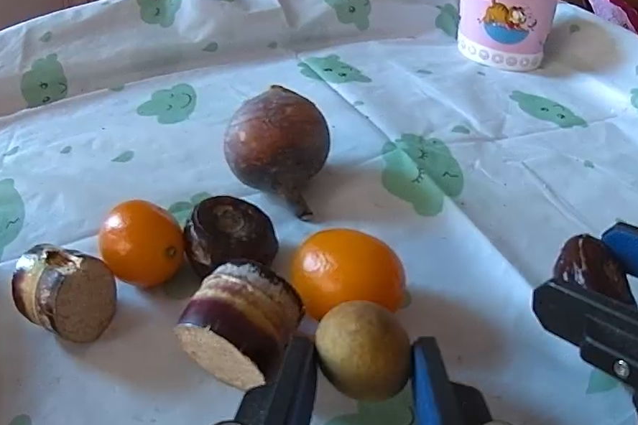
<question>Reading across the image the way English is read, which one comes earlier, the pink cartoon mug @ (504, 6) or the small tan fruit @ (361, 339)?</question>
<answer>The small tan fruit.</answer>
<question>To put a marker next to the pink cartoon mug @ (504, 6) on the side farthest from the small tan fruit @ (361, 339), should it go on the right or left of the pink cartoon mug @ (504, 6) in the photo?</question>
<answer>Right.</answer>
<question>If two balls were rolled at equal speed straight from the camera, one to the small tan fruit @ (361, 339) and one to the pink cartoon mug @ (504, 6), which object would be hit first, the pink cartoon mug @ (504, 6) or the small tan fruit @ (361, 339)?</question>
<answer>The small tan fruit.</answer>
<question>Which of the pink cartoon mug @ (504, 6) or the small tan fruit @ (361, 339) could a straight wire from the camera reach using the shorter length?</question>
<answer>The small tan fruit.</answer>
